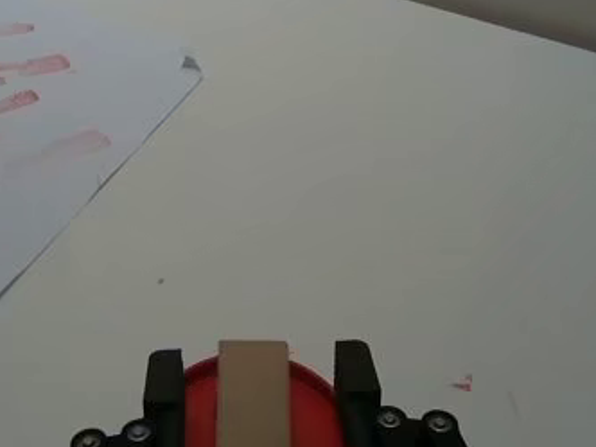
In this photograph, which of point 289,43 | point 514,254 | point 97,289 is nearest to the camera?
point 97,289

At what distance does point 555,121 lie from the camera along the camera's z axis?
0.310 meters

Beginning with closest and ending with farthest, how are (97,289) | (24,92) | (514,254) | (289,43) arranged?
(97,289) → (514,254) → (24,92) → (289,43)

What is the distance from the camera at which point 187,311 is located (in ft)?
0.776

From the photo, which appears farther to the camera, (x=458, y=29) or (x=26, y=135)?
(x=458, y=29)

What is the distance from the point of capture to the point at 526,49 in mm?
342

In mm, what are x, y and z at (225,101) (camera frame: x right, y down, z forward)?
(-32, -53, 304)

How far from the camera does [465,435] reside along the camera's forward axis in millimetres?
218

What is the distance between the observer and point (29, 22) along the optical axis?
0.327m

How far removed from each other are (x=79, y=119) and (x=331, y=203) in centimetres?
11.1

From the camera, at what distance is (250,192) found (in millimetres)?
274

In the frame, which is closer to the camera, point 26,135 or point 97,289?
point 97,289

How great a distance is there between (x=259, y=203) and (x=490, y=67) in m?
0.137

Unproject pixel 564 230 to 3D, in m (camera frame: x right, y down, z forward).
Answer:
(0.099, 0.002, 0.273)

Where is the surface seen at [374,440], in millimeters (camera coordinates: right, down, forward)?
(16, 45, 150)

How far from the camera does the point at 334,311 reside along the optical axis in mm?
242

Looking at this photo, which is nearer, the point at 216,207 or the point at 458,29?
the point at 216,207

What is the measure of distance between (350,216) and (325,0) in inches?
5.63

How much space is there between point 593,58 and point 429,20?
78 millimetres

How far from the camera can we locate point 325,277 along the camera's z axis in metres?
0.251

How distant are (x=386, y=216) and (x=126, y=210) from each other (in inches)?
3.86

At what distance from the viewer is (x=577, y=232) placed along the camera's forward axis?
0.272 m

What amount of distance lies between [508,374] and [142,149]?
6.25 inches
